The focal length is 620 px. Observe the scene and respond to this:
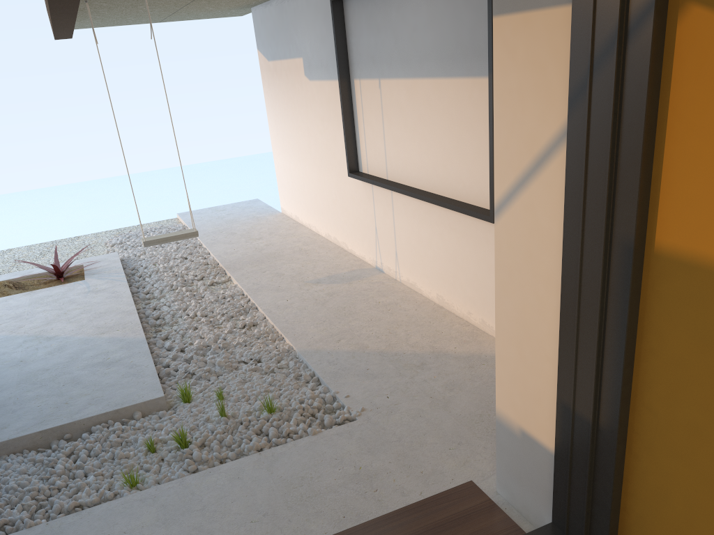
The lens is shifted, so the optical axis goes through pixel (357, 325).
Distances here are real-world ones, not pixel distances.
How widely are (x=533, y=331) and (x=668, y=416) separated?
0.52 metres

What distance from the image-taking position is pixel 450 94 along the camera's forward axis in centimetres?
348

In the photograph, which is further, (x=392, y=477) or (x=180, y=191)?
(x=180, y=191)

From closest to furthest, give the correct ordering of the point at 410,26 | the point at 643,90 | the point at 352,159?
the point at 643,90, the point at 410,26, the point at 352,159

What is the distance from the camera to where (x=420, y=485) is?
254cm

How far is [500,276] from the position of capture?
6.77 ft

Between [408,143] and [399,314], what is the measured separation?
1136 mm

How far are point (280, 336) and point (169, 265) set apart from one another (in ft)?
7.59

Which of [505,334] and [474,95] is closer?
[505,334]

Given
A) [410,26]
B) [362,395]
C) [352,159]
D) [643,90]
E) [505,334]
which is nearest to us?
[643,90]

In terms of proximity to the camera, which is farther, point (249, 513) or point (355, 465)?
point (355, 465)

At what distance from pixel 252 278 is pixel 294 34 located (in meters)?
2.25

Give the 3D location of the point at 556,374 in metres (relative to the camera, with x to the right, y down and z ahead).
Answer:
(0.62, 0.15, 1.92)

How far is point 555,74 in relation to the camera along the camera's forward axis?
1605mm

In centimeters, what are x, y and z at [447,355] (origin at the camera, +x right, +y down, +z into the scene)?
(53, 17, 357)

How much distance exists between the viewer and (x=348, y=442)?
9.42ft

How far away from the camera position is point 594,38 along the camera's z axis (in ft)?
4.61

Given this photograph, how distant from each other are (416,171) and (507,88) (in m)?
2.28

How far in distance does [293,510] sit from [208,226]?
5.15 m

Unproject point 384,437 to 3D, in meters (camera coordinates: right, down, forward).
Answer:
(0.13, 0.52, 2.87)

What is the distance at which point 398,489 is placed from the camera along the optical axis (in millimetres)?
2527

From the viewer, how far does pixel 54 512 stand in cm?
262

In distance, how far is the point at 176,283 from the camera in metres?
5.33
